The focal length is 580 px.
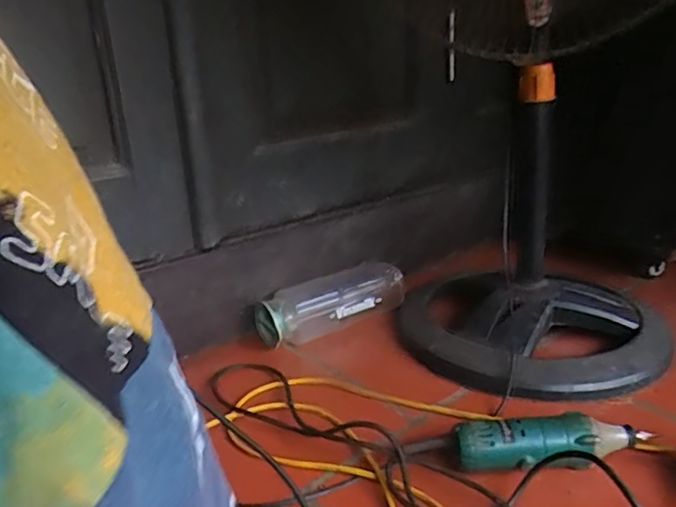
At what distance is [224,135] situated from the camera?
946 millimetres

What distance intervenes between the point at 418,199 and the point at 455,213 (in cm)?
7.8

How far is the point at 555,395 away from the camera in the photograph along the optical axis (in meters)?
0.75

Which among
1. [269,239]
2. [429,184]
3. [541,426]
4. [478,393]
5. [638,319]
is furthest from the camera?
[429,184]

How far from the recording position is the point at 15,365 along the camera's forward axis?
0.12 m

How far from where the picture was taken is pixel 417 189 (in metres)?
1.16

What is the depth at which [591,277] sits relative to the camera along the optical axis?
3.428 feet

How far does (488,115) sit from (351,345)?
19.01 inches

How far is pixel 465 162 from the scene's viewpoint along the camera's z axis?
1.12 m

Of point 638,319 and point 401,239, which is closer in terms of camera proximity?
point 638,319

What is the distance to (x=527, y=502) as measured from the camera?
620 mm

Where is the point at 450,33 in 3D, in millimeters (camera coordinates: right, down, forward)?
(181, -354, 937)

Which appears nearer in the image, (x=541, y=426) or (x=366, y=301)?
(x=541, y=426)

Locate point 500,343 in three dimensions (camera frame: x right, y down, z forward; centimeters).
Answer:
(23.4, 12.9, 83.7)

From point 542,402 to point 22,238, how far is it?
731 millimetres

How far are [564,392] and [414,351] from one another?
8.54 inches

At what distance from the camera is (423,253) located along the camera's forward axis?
1.19 metres

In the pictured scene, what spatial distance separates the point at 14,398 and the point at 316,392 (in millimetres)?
708

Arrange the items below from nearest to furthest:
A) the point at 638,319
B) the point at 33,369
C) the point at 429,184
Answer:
the point at 33,369
the point at 638,319
the point at 429,184

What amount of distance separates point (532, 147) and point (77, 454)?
35.40 inches

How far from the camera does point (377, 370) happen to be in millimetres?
865

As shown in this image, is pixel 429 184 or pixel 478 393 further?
pixel 429 184

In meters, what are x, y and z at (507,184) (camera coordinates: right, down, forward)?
(0.303, -0.125, 1.044)
